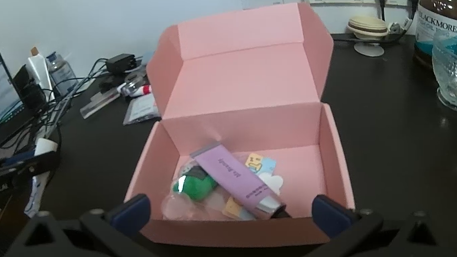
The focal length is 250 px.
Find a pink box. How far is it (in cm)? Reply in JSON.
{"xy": [240, 79], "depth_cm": 26.8}
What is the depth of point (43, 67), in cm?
60.9
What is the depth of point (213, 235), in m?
0.183
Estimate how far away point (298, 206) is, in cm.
21.4
